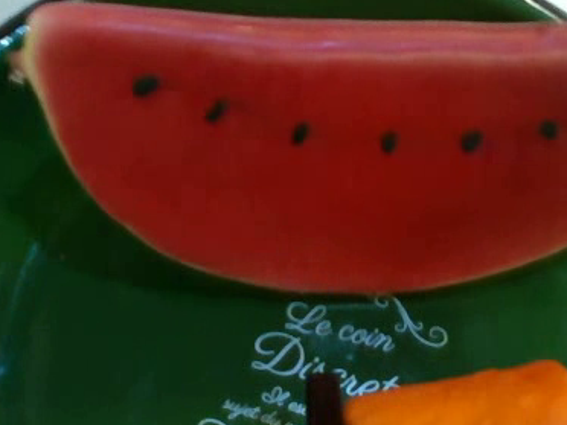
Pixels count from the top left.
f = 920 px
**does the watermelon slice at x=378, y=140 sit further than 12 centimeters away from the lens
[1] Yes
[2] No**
1

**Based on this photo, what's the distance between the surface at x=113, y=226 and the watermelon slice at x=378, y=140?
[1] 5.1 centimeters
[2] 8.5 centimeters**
2

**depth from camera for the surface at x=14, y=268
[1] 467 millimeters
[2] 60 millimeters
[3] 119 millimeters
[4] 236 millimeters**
4

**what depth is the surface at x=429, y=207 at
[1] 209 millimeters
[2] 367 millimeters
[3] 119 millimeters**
1

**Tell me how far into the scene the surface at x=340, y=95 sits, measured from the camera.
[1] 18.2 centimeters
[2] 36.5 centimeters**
1

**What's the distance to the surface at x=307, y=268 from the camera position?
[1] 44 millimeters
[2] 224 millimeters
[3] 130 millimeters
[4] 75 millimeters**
2

